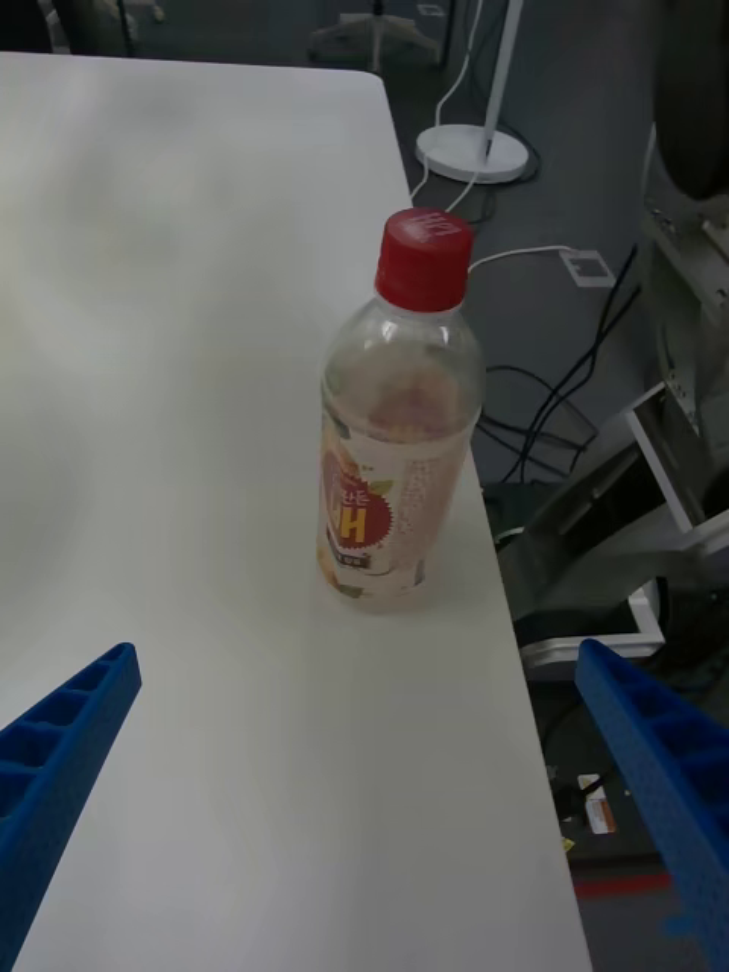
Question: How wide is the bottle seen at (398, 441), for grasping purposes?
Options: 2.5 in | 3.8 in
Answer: 2.5 in

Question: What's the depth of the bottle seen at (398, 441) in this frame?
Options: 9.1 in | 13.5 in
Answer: 9.1 in

